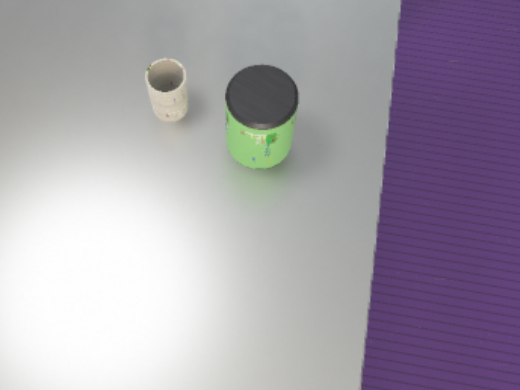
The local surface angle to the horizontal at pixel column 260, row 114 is 0°.
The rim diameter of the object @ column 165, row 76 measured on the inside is 4 cm.
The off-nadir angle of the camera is 21°.
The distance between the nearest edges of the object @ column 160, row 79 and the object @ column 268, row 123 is 5 cm.
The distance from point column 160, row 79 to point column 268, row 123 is 17 cm.
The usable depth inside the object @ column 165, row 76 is 7 cm.
